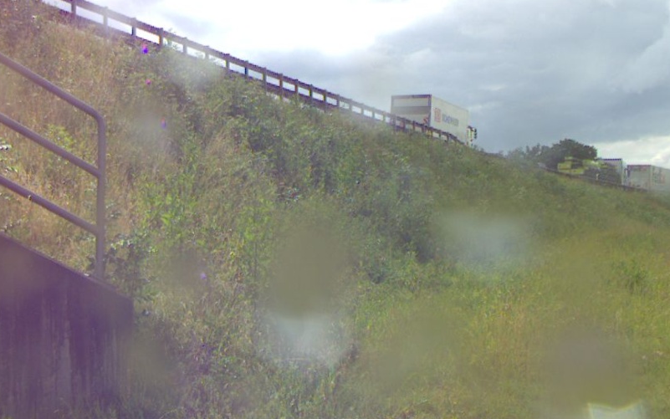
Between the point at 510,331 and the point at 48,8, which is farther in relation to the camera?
the point at 48,8

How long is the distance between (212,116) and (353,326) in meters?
9.55

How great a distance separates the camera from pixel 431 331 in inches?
402

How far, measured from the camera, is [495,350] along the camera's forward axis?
29.5ft

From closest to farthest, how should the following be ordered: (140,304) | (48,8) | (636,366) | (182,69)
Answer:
1. (140,304)
2. (636,366)
3. (48,8)
4. (182,69)

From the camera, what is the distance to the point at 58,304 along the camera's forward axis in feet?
17.8

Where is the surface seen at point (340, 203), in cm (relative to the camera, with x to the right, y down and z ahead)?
(5, -12, 1573)

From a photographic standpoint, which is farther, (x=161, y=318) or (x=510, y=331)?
(x=510, y=331)

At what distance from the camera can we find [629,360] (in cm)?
887

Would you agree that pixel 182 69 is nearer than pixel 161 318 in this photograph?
No

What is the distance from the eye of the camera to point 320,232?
13719mm

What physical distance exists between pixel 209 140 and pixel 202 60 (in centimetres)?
694

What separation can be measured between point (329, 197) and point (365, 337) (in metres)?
8.20

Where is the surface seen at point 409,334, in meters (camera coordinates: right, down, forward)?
(0.80, 1.36, 9.70)

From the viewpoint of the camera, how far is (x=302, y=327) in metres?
8.59

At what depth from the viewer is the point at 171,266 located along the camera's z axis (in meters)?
8.39

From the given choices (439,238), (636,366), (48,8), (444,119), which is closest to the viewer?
(636,366)

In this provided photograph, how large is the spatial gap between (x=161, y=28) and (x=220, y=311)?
16.0 metres

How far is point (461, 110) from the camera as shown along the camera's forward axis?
57197mm

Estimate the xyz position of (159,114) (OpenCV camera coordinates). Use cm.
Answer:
(-327, -169, 1498)

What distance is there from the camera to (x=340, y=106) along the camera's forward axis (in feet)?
106

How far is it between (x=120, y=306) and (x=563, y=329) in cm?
602

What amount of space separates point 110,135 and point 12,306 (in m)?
6.82
